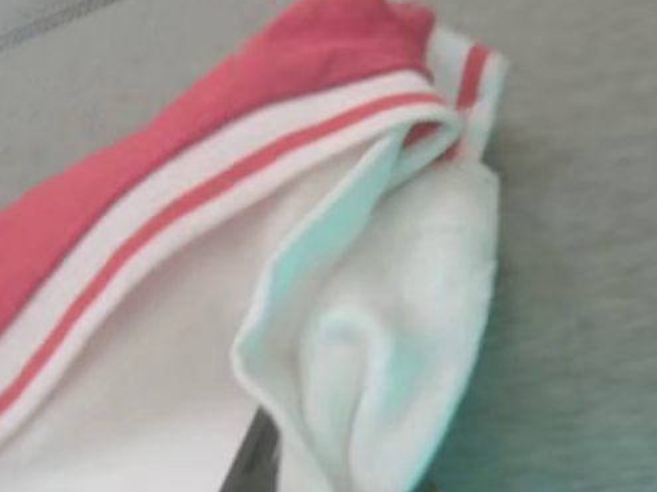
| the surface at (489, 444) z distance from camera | 9.4 centimetres |
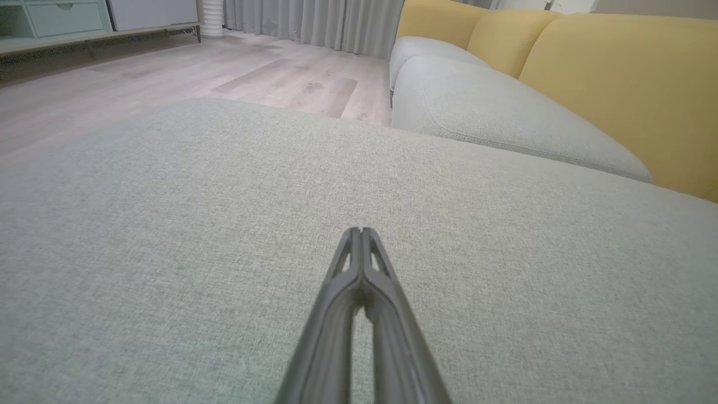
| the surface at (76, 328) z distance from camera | 12.8 centimetres |
